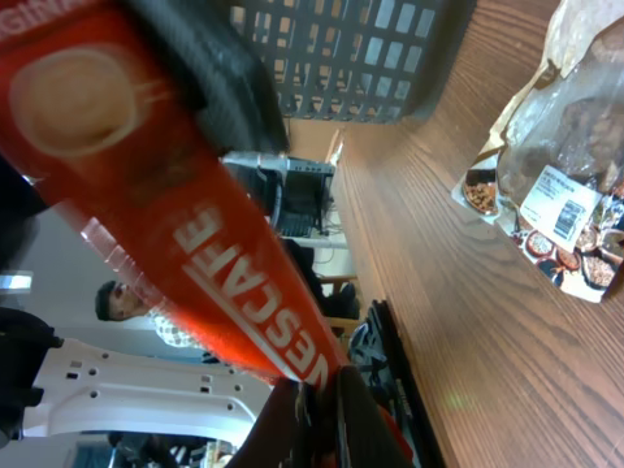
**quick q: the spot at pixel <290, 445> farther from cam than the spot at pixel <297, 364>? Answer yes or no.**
no

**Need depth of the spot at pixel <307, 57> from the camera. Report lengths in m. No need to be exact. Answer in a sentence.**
In this image, the depth of the spot at pixel <307, 57> is roughly 0.42 m.

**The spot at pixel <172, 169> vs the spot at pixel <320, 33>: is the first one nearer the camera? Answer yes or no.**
yes

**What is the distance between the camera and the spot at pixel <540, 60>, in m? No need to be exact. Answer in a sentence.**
The spot at pixel <540, 60> sits 0.32 m from the camera.

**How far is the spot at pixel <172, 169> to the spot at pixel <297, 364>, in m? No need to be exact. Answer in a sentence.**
The distance from the spot at pixel <172, 169> to the spot at pixel <297, 364> is 0.04 m.

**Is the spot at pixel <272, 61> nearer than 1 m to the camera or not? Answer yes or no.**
yes

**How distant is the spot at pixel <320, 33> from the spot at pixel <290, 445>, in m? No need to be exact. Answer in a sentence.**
The distance separating the spot at pixel <290, 445> and the spot at pixel <320, 33> is roughly 0.41 m.

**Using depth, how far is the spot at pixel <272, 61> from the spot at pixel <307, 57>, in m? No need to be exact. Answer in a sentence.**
Between the spot at pixel <272, 61> and the spot at pixel <307, 57>, the distance is 0.04 m.

